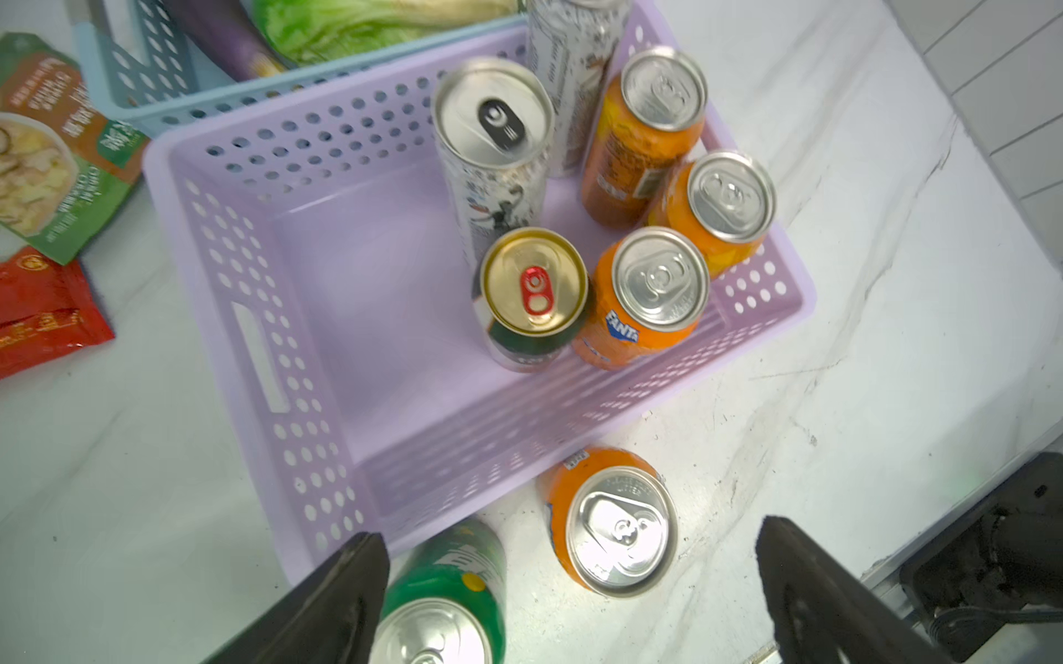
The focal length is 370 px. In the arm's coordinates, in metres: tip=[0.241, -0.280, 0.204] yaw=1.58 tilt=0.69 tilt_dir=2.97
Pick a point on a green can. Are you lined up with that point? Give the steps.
Green can: at (440, 616)
Where the gripper would land if it went straight down: (516, 478)
Offset right in the image ≈ -0.033 m
Offset up in the image ≈ -0.048 m
Image right, in the arm's axes = (cos(yaw), sin(yaw)) = (cos(1.58), sin(1.58)) = (-0.009, 1.000)
Image up, in the arm's axes = (-sin(yaw), cos(yaw)) = (-1.000, -0.009)
Move = offset right × image right + offset up × image up = -0.033 × (-0.009, 1.000) + (-0.048) × (-1.000, -0.009) = (0.048, -0.033) m
Goal = tip + move = (0.241, -0.280) + (0.048, -0.033) = (0.289, -0.313) m
Length of the move = √(0.048² + (-0.033)²) = 0.058 m
Lined up (within 0.02 m)? 0.058 ≥ 0.02, so no
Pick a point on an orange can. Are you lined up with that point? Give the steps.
Orange can: at (651, 120)
Where the gripper would land if it went straight down: (516, 478)
Offset right in the image ≈ 0.071 m
Offset up in the image ≈ 0.182 m
Image right, in the arm's axes = (cos(yaw), sin(yaw)) = (cos(1.58), sin(1.58)) = (-0.009, 1.000)
Image up, in the arm's axes = (-sin(yaw), cos(yaw)) = (-1.000, -0.009)
Move = offset right × image right + offset up × image up = 0.071 × (-0.009, 1.000) + 0.182 × (-1.000, -0.009) = (-0.183, 0.069) m
Goal = tip + move = (0.241, -0.280) + (-0.183, 0.069) = (0.058, -0.211) m
Length of the move = √((-0.183)² + 0.069²) = 0.196 m
Lined up (within 0.02 m)? 0.196 ≥ 0.02, so no
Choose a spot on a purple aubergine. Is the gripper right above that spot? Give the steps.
Purple aubergine: at (216, 24)
Where the gripper would land if it went straight down: (516, 478)
Offset right in the image ≈ -0.197 m
Offset up in the image ≈ 0.263 m
Image right, in the arm's axes = (cos(yaw), sin(yaw)) = (cos(1.58), sin(1.58)) = (-0.009, 1.000)
Image up, in the arm's axes = (-sin(yaw), cos(yaw)) = (-1.000, -0.009)
Move = offset right × image right + offset up × image up = -0.197 × (-0.009, 1.000) + 0.263 × (-1.000, -0.009) = (-0.261, -0.199) m
Goal = tip + move = (0.241, -0.280) + (-0.261, -0.199) = (-0.020, -0.479) m
Length of the move = √((-0.261)² + (-0.199)²) = 0.328 m
Lined up (within 0.02 m)? 0.328 ≥ 0.02, so no
